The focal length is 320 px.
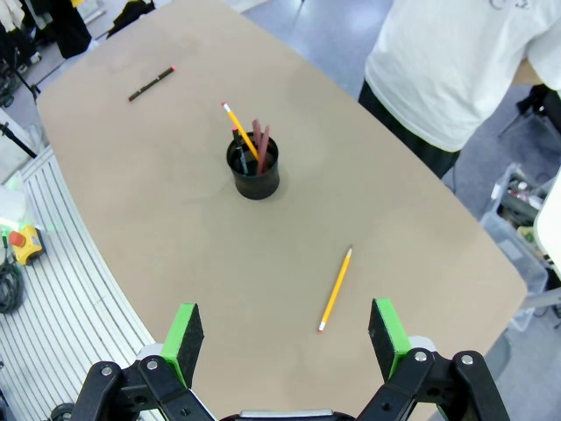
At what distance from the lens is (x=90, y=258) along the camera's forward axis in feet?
2.23

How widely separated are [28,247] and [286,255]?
2.154ft

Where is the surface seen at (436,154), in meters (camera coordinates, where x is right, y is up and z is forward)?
(0.420, 0.172, 0.778)

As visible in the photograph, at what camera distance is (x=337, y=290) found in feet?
1.69

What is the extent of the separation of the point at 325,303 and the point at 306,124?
0.35 m

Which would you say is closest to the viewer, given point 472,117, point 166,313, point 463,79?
point 166,313

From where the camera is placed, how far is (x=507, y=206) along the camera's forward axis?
135.6cm

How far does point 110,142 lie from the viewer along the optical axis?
2.032 feet

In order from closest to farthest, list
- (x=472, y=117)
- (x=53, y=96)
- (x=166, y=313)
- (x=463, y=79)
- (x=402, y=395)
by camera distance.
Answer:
(x=402, y=395) → (x=166, y=313) → (x=463, y=79) → (x=472, y=117) → (x=53, y=96)

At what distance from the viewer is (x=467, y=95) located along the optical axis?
0.57m

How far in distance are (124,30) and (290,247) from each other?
79.1 cm

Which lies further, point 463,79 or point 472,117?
point 472,117

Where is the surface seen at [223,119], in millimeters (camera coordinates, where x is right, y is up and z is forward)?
(-117, 203, 628)

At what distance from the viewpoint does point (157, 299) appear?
1.706 ft

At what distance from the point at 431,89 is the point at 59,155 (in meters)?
0.87

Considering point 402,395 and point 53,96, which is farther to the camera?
point 53,96

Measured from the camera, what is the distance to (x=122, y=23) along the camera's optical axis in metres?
1.68

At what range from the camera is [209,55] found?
2.259 feet

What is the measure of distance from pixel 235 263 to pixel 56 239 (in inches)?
21.13

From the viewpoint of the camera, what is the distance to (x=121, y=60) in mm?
698

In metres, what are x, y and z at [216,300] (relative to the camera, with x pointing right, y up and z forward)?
(-0.107, -0.137, 0.519)

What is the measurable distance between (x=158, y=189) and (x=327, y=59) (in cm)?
170.3
